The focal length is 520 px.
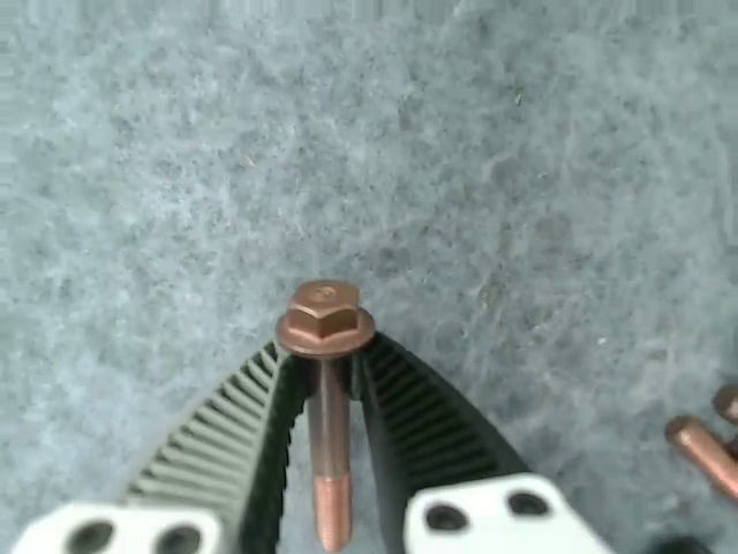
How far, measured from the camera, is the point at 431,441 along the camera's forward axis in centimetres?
9.1

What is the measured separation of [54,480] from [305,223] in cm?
10.1

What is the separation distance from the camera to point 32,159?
5.47 inches

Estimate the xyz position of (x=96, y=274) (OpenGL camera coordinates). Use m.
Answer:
(-0.071, 0.001, -0.142)

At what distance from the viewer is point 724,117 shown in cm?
14.5

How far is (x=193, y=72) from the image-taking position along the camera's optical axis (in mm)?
138

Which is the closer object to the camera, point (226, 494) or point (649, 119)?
point (226, 494)

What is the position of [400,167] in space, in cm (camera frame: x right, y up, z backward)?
(1.1, 3.0, -14.3)

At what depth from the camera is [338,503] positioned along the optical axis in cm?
12.7

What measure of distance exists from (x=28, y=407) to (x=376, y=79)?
5.17 inches

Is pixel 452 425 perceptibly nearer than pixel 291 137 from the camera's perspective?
Yes

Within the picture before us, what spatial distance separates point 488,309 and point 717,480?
80mm

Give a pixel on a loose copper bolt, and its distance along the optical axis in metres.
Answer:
[702,448], 0.145 metres

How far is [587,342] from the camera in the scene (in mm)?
150

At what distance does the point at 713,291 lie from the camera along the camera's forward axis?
15.0cm

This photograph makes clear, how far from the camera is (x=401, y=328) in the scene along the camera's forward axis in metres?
0.147

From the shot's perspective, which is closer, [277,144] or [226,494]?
[226,494]

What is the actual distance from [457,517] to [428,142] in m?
0.098
